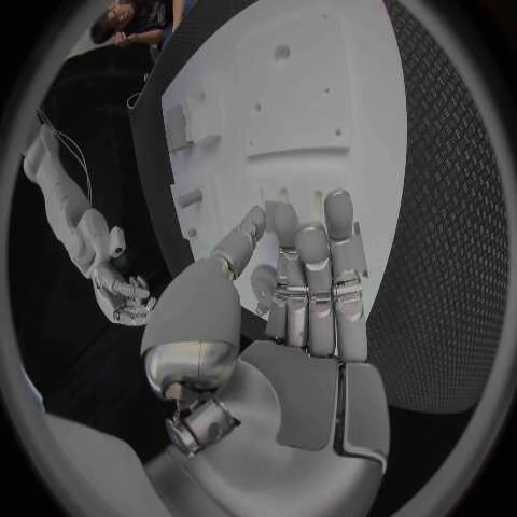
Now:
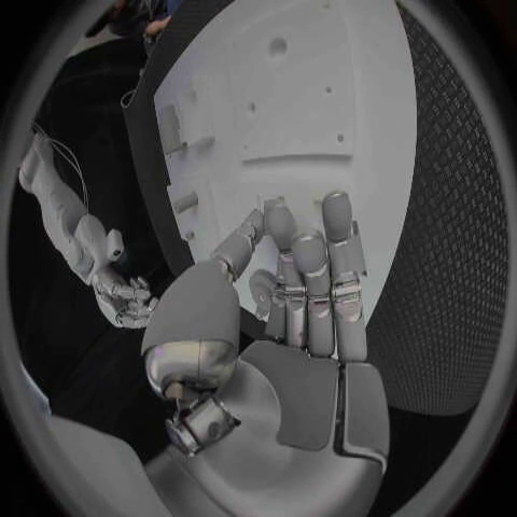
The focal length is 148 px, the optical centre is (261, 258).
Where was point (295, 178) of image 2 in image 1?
[297, 171]
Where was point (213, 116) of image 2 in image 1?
[220, 116]
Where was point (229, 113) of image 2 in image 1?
[236, 112]
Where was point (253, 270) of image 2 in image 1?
[254, 266]
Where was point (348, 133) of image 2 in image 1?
[345, 127]
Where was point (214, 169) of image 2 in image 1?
[219, 166]
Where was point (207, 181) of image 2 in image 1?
[211, 177]
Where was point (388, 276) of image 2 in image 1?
[387, 265]
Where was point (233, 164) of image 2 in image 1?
[237, 160]
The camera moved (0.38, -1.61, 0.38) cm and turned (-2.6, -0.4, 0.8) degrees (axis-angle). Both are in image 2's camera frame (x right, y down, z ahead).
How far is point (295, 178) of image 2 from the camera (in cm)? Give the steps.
Match in image 1: (297, 171)
Lens distortion: too large to triangulate
Estimated depth ~ 12.9 cm
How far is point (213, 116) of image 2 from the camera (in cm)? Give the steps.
Match in image 1: (220, 116)
Lens distortion: too large to triangulate
Estimated depth ~ 14.4 cm
